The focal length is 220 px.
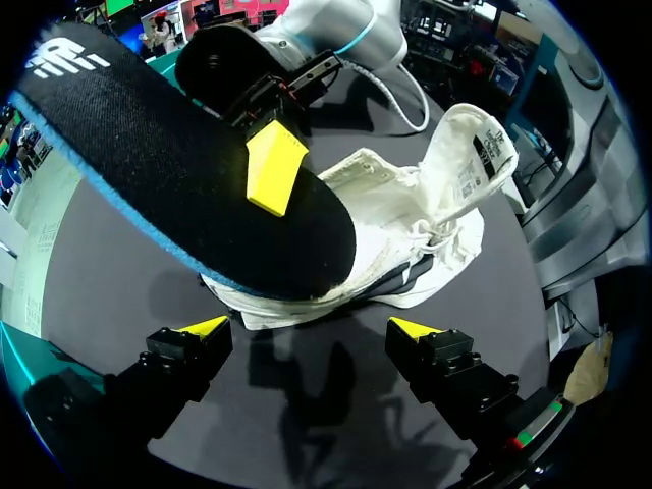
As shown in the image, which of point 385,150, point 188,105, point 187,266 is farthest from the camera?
point 385,150

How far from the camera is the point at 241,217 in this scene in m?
0.075

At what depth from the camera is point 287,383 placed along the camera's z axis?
0.165m

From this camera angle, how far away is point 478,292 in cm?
21.2

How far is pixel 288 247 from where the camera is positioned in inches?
3.67

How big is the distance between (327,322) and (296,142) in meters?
0.158

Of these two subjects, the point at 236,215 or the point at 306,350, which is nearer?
the point at 236,215

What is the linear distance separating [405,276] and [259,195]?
0.132 metres

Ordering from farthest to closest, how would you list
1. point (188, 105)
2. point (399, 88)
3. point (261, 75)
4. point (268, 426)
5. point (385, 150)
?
1. point (399, 88)
2. point (385, 150)
3. point (268, 426)
4. point (261, 75)
5. point (188, 105)

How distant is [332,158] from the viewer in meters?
0.292

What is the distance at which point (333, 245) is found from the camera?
4.83 inches

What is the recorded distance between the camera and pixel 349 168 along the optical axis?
141mm

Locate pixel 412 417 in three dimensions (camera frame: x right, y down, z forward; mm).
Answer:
(94, 174, 149)

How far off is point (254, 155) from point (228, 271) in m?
0.055

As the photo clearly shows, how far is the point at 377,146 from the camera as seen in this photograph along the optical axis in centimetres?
31.5

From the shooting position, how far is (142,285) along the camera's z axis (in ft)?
0.623

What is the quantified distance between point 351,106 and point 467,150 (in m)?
0.340

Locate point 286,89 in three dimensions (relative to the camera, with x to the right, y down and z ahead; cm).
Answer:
(-2.2, -10.4, 11.6)

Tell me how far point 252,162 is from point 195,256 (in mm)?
52

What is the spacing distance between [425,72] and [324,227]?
3169 mm

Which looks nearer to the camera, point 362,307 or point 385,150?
point 362,307

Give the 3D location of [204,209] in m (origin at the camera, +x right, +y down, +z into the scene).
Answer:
(-0.036, -0.011, 0.061)
